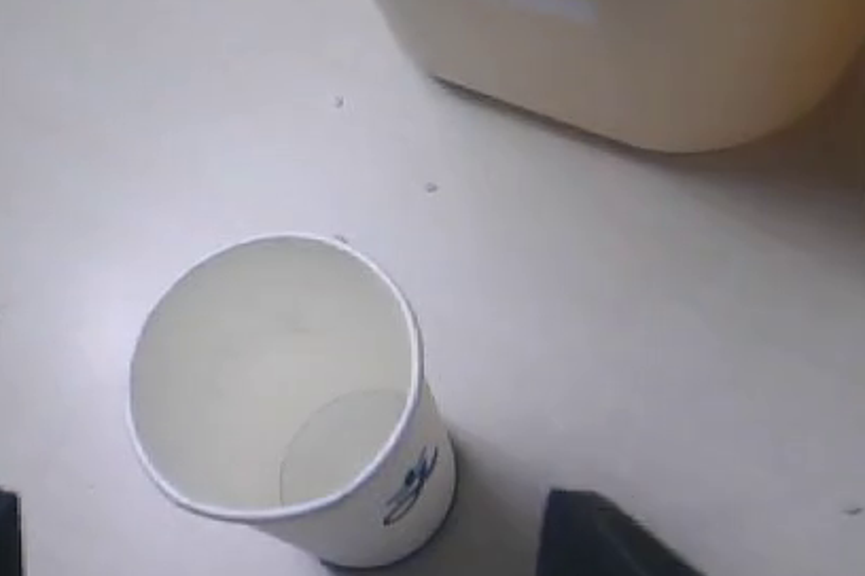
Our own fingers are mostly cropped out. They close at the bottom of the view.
9.3 in forward along the gripper axis — would that still leave it short of the paper cup at pixel column 285, row 418? True or false? False.
